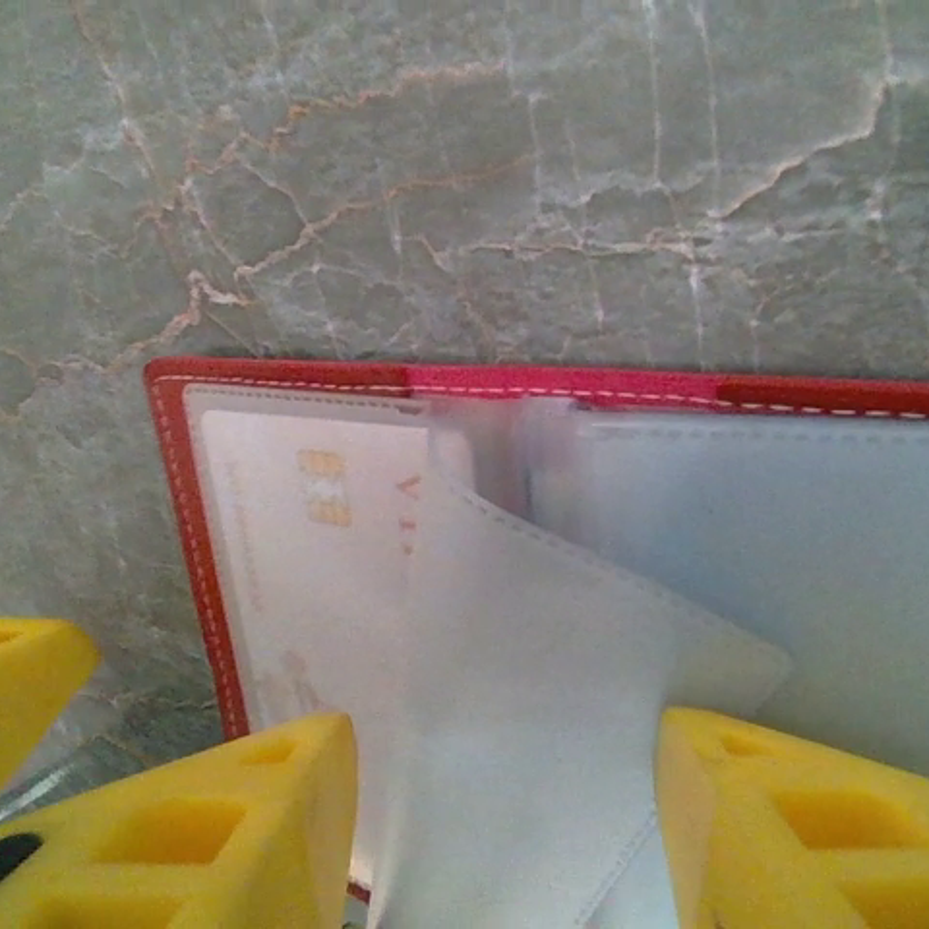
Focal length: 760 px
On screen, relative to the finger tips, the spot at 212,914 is lower.
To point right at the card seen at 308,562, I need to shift 33 mm to the left and 1 mm up.
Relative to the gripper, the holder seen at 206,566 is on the left.
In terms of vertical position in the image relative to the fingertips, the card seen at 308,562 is further up.
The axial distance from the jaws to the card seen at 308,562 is 39 mm.
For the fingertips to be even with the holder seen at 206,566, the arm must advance 55 mm.
